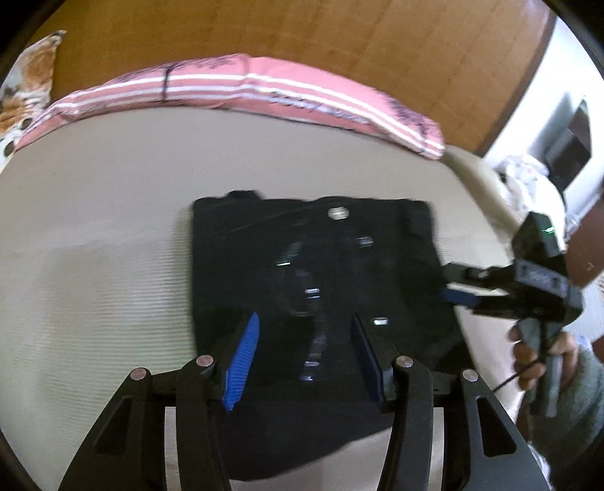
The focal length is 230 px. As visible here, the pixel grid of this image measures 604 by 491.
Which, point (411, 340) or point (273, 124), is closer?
point (411, 340)

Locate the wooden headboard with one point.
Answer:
[302,34]

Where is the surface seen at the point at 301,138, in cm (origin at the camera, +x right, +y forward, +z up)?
(-0.2, 36.0, 19.8)

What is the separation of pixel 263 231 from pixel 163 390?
0.160 meters

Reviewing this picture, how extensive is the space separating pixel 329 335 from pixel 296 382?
47 mm

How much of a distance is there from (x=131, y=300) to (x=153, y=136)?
0.809 ft

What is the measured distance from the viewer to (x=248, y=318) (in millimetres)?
109

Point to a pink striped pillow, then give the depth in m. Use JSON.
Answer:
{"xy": [241, 87], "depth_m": 0.304}

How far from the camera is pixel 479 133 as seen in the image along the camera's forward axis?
58.2cm

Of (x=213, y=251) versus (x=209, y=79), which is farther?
(x=209, y=79)

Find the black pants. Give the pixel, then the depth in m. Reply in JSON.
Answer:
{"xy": [313, 272], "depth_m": 0.205}

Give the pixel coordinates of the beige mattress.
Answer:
(98, 264)

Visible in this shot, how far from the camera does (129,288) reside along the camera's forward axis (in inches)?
6.29

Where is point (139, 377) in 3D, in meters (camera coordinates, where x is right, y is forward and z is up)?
(-0.058, 0.059, -0.044)

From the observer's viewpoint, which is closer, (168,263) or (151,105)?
(168,263)

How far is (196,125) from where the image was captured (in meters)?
0.293

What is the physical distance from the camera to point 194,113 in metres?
0.309

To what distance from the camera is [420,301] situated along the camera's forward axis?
9.12 inches

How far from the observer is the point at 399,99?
0.525 m

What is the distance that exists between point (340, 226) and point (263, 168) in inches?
5.33

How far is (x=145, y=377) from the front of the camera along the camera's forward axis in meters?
0.060
